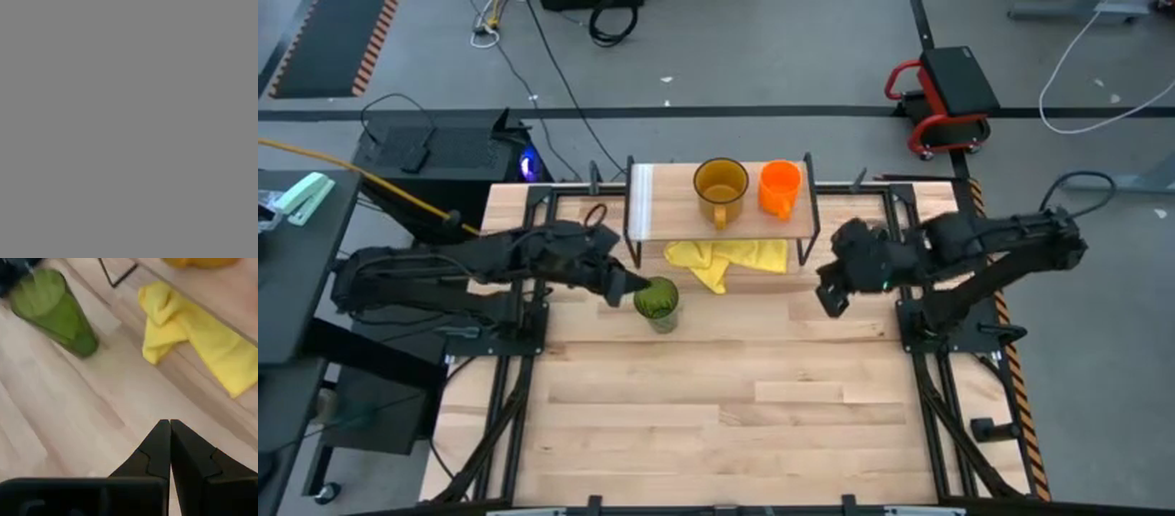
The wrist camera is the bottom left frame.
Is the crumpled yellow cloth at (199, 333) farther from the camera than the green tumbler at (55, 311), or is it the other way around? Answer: crumpled yellow cloth
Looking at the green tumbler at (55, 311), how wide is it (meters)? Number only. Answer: 0.075
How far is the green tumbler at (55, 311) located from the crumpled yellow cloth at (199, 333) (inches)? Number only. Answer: 9.8
